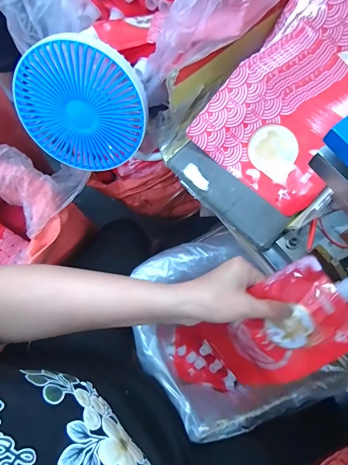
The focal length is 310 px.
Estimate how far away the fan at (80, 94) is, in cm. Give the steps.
Edge pixels: (80, 33), (80, 169)
Real size ≈ 17.6 cm
Size in the image = 169 - 33 = 136 px
Depth = focal length * real size / size in the image = 310 * 17.6 / 136 = 40.1 cm
